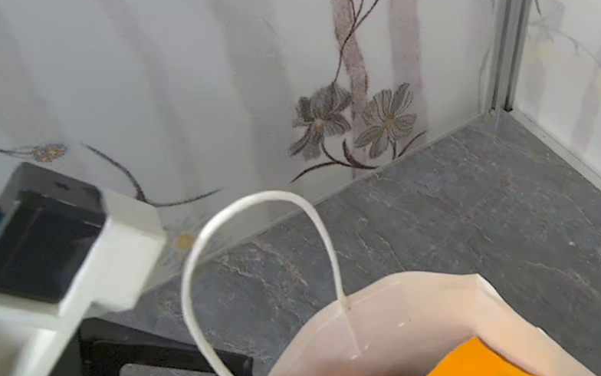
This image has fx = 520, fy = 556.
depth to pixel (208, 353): 27.6 centimetres
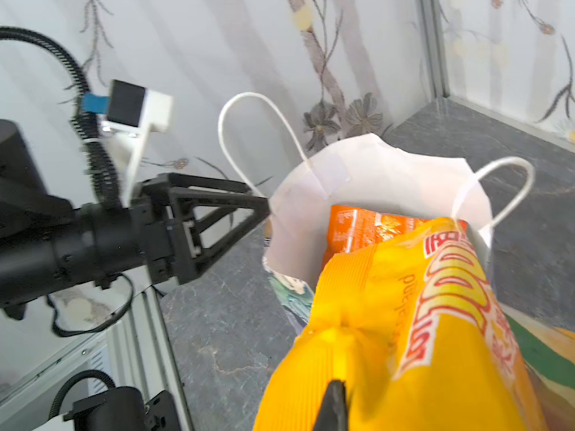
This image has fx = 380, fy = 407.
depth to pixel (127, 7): 55.4 centimetres
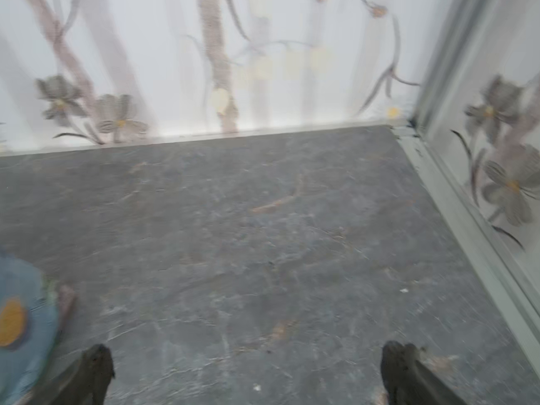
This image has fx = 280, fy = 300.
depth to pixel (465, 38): 48.0 centimetres
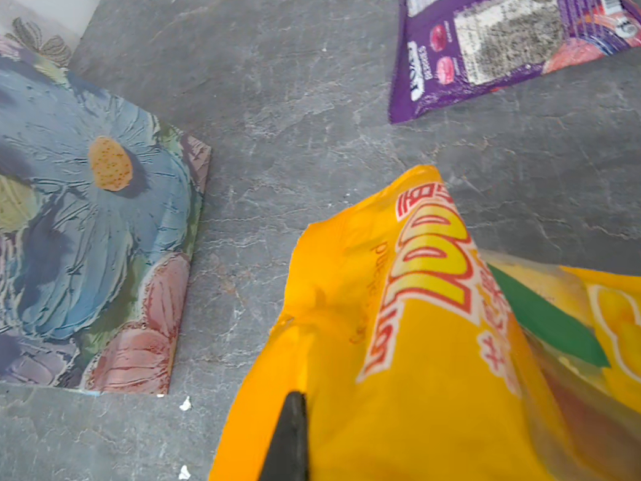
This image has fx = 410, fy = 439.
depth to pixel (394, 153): 30.2 centimetres
